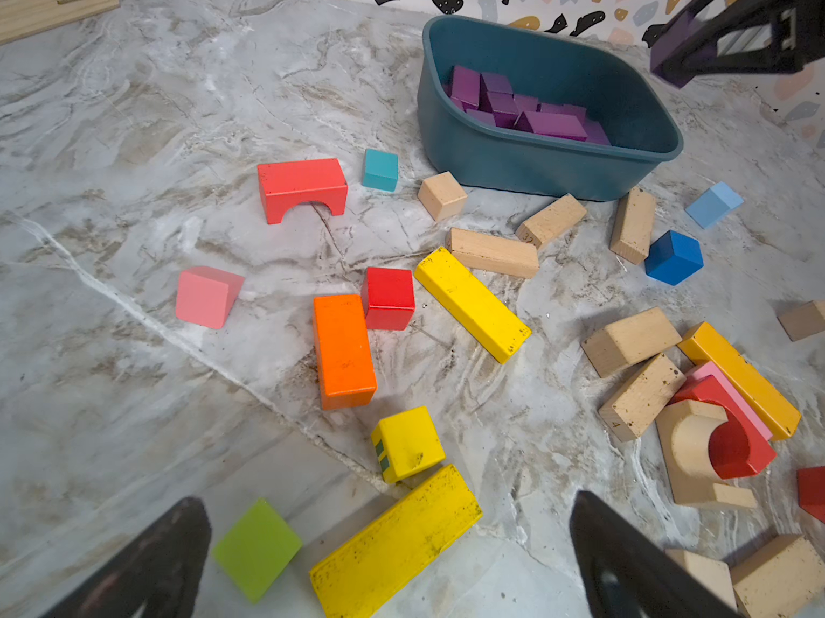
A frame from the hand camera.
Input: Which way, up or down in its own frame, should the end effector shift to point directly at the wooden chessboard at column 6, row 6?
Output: up
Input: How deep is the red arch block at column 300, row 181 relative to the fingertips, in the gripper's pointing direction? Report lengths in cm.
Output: 19.6cm
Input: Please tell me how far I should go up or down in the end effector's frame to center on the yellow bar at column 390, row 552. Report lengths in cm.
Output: 9.0cm down
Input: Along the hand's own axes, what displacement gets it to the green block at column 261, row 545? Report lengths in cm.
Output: 6.0cm to the left, 8.1cm down and 4.1cm forward
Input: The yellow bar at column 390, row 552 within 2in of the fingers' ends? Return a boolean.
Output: false
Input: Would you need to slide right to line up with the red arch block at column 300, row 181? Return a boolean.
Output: false
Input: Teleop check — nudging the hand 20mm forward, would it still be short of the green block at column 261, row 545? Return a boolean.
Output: true
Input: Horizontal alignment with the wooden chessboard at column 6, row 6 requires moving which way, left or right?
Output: left
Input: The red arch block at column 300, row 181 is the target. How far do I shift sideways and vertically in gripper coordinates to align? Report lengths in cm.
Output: 6.2cm to the left and 4.6cm up
